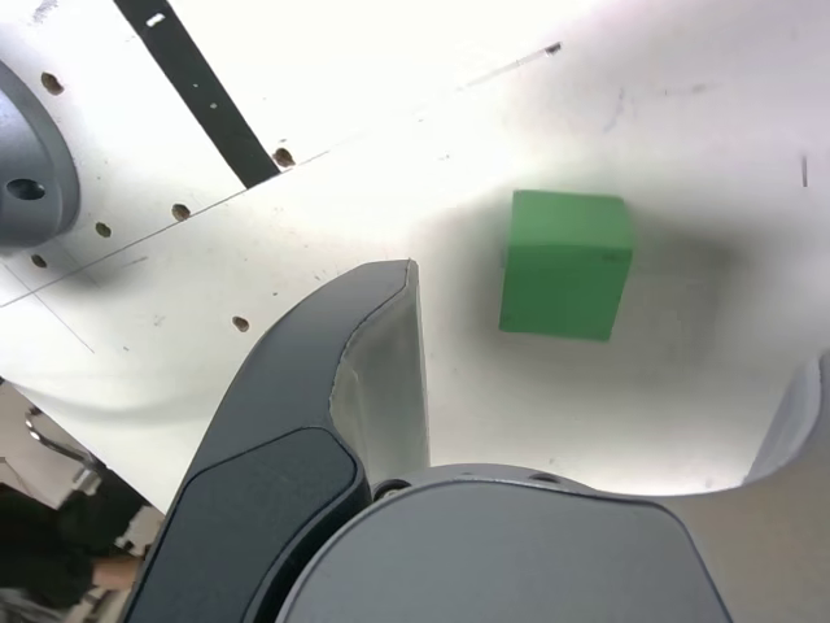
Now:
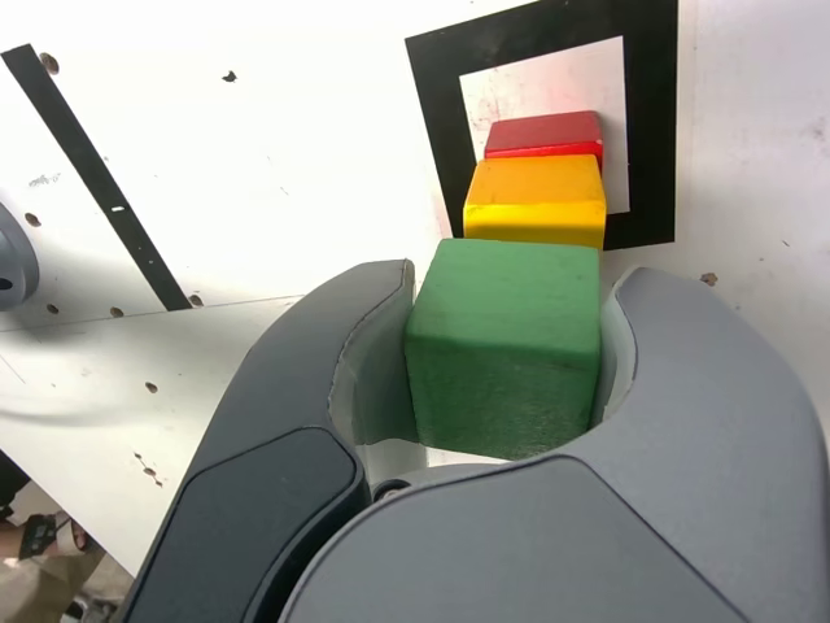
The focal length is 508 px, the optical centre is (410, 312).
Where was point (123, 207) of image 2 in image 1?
[163, 13]
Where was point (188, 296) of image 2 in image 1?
[272, 154]
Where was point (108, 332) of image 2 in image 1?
[175, 249]
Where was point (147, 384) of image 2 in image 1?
[235, 320]
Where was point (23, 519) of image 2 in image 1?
[141, 550]
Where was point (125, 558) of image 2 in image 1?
hidden
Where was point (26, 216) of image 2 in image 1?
[42, 78]
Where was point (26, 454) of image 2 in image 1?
[115, 451]
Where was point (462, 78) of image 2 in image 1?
out of view
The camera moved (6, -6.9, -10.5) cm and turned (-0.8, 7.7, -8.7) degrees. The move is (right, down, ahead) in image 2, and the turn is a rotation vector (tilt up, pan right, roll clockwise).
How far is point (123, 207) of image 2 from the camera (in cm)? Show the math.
In image 1: (163, 13)
Lens distortion: small
Without the rotation = (163, 13) rotated by (0.8, -7.7, 8.7) degrees = (124, -61)
Parallax in y = -61 − 207 = -268 px
Pixels from centre = -61 − 312 = -373 px
Depth = (focal length × move down − pixels from centre × move ahead) / parallax = (508 × (-6.9) − (-373) × (-10.5)) / (-268) = (-3505.2 − 3916.5) / (-268) = -7421.7 / (-268) = 27.7 cm
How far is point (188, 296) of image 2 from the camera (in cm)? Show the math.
In image 1: (272, 154)
Lens distortion: small
Without the rotation = (272, 154) rotated by (0.8, -7.7, 8.7) degrees = (223, 114)
Parallax in y = 114 − 296 = -182 px
Pixels from centre = 114 − 312 = -198 px
Depth = (focal length × move down − pixels from centre × move ahead) / parallax = (508 × (-6.9) − (-198) × (-10.5)) / (-182) = (-3505.2 − 2079) / (-182) = -5584.2 / (-182) = 30.7 cm
